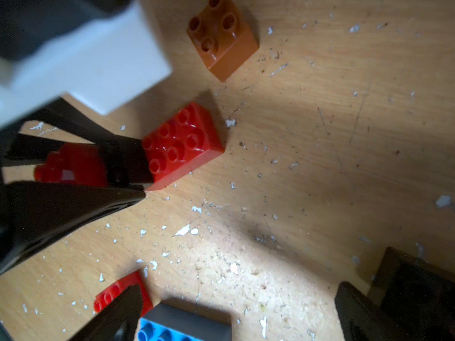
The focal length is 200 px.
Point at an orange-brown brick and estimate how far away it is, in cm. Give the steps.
Pixel: (222, 39)
Edge pixels: (198, 53), (245, 18)
Span in pixels = sqrt((245 - 198)^2 + (53 - 18)^2) = 59 px
Physical span: about 3.2 cm
Distance = focal length * physical span / span in pixels = 200 * 3.2 / 59 = 10.8 cm
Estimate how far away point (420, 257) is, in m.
0.098
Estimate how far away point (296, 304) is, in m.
0.121
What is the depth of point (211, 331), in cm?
13.4
